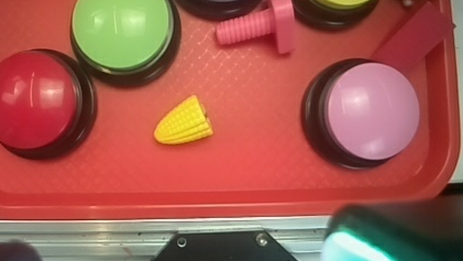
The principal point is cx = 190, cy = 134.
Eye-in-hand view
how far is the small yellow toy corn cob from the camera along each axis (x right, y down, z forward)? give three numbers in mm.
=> [-4, -8, 268]
